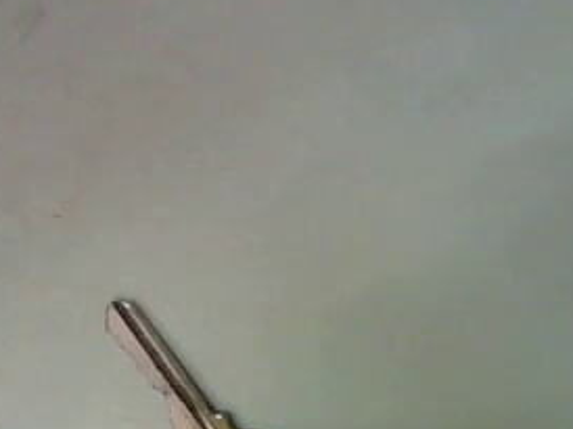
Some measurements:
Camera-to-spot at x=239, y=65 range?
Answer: It's roughly 3.3 inches from the lens.
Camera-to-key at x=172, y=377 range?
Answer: It's roughly 3.9 inches from the lens.
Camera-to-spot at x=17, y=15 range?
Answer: It's roughly 3.5 inches from the lens.
